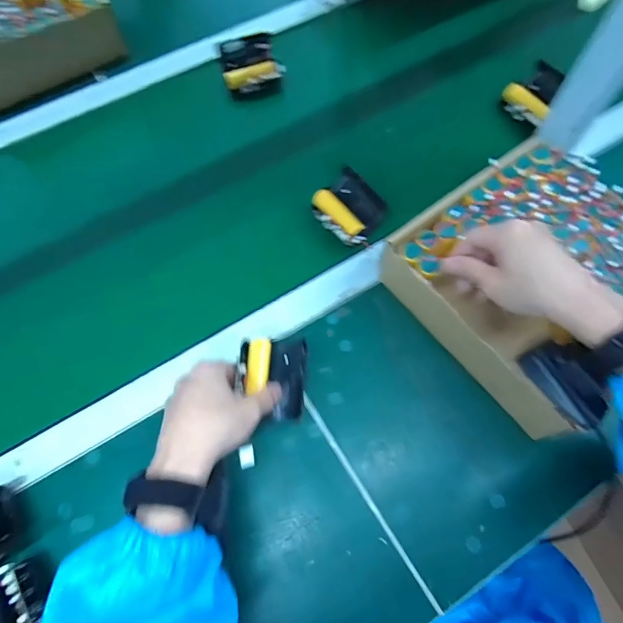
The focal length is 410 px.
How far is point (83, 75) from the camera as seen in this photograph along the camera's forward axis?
0.62m

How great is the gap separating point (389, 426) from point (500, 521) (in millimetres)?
131

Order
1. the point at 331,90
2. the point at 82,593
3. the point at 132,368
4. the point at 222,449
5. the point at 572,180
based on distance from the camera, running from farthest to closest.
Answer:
the point at 331,90 → the point at 132,368 → the point at 572,180 → the point at 222,449 → the point at 82,593

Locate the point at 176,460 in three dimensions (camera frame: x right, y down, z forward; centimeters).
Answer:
(-9.2, 10.2, 27.1)

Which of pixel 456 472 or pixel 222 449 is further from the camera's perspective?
pixel 456 472

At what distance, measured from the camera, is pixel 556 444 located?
0.39m

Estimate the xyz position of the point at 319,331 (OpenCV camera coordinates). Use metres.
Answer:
(0.008, 0.024, 0.444)

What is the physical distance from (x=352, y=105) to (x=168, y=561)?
0.90m

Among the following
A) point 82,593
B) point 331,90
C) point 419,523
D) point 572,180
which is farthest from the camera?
point 331,90

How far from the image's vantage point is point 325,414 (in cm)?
41.6

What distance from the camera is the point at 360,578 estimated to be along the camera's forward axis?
35.7cm

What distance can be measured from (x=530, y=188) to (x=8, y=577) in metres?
0.60

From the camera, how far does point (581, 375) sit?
30.2 cm

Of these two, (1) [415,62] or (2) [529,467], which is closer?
(2) [529,467]

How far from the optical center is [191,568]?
0.24 metres

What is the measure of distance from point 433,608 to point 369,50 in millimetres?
885

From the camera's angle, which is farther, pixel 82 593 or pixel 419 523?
pixel 419 523

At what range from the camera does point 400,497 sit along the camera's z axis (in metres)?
0.39

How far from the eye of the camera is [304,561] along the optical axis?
0.36 m

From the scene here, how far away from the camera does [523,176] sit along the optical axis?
44.0cm

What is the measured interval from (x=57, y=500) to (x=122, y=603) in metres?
0.21

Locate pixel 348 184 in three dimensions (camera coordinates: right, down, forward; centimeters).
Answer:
(4.4, -15.3, 50.6)

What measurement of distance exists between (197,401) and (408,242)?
25.9 cm
